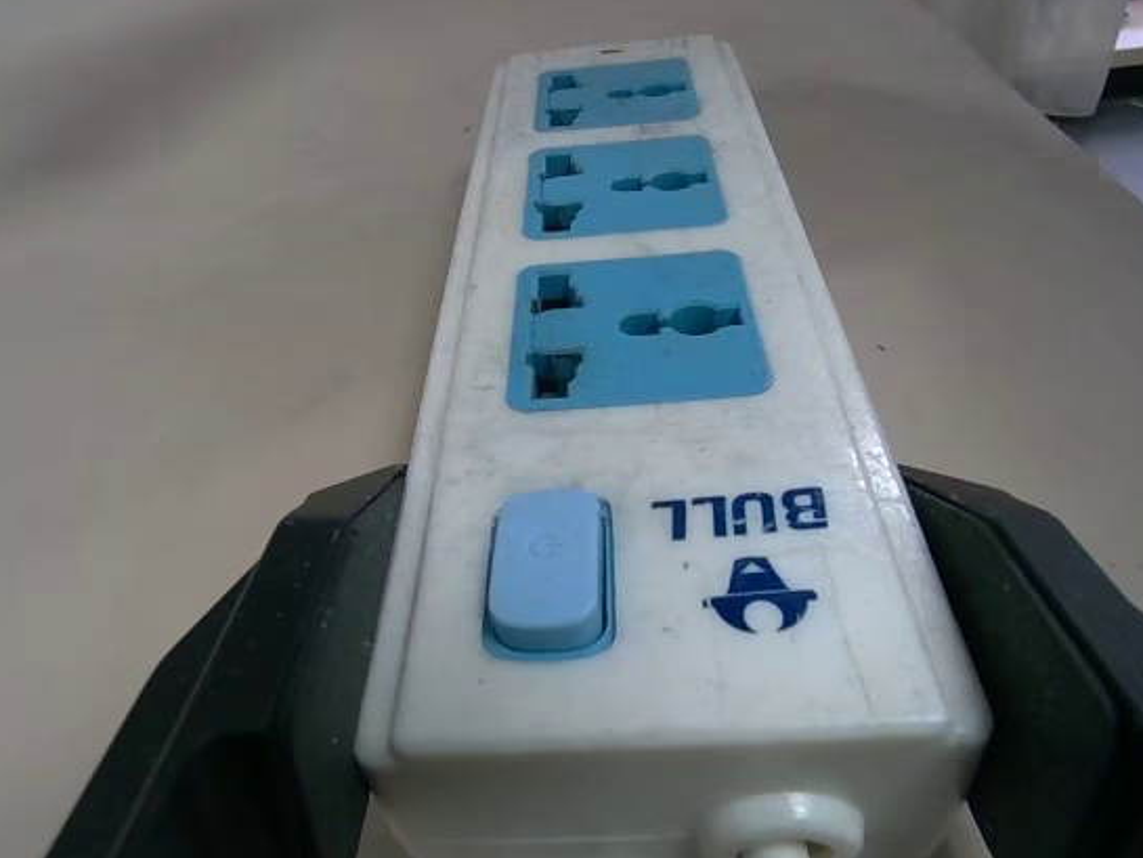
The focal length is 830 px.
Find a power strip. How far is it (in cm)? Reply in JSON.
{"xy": [647, 405], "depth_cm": 10.0}
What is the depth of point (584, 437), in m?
0.097
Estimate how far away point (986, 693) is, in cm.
7.2
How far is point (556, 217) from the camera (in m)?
0.142
